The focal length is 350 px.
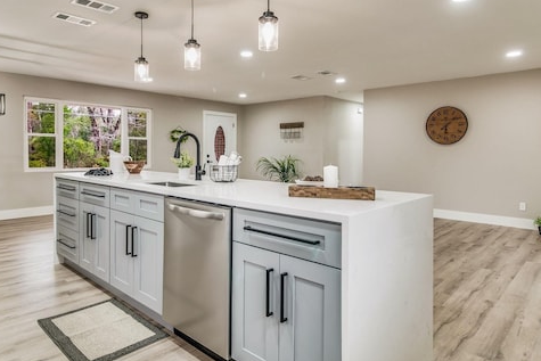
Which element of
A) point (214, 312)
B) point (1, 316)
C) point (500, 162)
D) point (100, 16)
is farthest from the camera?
point (500, 162)

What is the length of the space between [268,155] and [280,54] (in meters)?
4.70

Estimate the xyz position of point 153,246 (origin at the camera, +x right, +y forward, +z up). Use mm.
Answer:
(-783, 2330, -435)

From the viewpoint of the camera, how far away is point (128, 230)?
2.51 metres

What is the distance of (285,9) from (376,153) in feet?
15.1

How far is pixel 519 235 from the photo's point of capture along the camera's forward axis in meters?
5.20

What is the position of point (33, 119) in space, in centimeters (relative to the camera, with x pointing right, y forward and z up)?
(-415, 592, 108)

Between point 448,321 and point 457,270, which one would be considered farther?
point 457,270

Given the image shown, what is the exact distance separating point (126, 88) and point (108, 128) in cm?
91

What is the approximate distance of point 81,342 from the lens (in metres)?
2.17

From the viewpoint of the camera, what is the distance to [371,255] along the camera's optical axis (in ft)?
4.75

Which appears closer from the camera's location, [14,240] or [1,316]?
[1,316]

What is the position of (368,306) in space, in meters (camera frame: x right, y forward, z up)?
(0.39, 1.45, -0.50)

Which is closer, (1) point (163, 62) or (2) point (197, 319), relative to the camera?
(2) point (197, 319)

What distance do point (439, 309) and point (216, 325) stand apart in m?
1.77

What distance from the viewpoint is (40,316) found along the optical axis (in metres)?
2.49

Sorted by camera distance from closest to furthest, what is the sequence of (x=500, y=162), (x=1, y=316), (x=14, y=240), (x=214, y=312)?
(x=214, y=312)
(x=1, y=316)
(x=14, y=240)
(x=500, y=162)

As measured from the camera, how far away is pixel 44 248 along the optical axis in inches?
162

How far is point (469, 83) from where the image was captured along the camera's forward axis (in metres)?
5.94

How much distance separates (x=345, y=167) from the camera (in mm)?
8841

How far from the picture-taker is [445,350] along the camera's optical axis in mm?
2201

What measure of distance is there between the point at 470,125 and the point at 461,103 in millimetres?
421

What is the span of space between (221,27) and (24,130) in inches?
175
